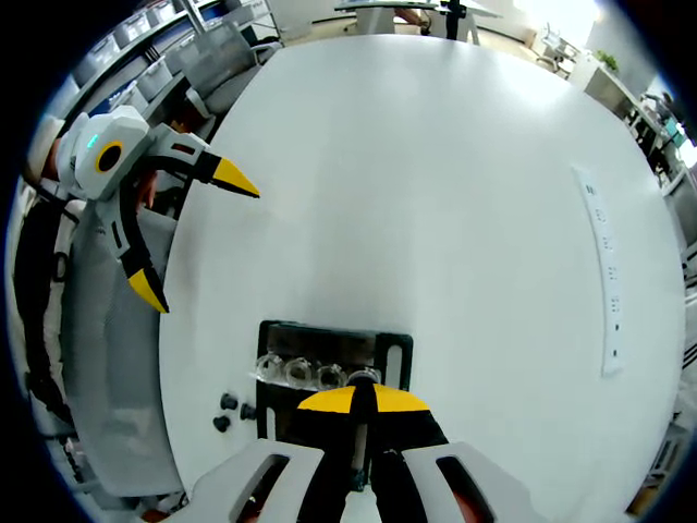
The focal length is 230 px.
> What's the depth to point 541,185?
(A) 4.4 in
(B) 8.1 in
(B)
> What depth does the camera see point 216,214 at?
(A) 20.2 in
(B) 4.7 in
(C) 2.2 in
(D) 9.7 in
(D)
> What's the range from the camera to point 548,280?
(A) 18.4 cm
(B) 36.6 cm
(A)
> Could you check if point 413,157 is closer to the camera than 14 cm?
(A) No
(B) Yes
(A)
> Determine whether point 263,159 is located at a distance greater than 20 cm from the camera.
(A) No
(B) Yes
(B)
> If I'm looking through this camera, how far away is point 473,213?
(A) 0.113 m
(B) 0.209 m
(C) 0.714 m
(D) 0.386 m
(B)
